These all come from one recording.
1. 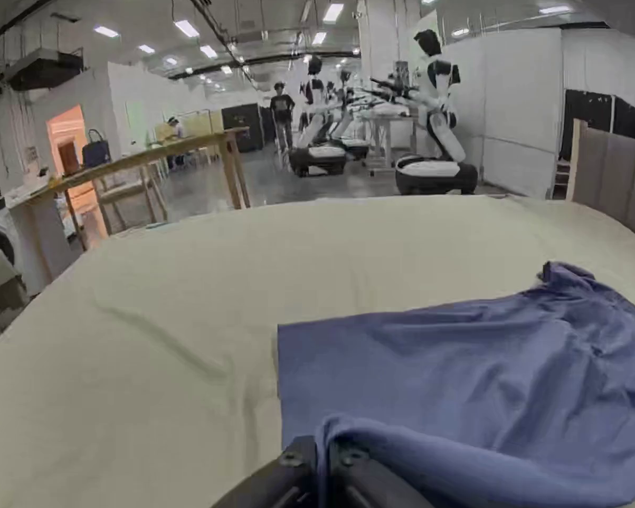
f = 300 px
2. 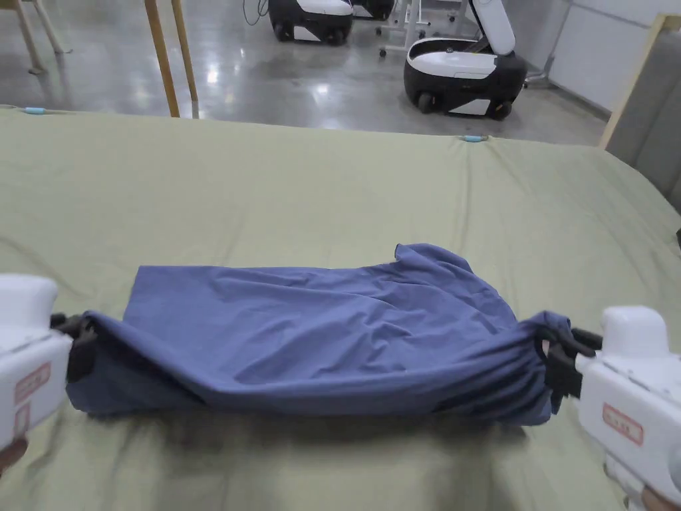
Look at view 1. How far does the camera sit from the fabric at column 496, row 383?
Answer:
Roughly 27 cm.
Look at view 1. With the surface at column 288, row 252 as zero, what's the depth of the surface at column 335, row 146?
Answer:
Approximately 315 cm.
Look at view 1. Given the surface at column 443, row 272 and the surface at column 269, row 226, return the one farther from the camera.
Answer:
The surface at column 269, row 226, it's more distant.
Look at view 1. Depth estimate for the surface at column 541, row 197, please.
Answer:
Depth: 237 cm.
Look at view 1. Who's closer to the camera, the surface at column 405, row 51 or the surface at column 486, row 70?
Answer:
It's the surface at column 486, row 70.
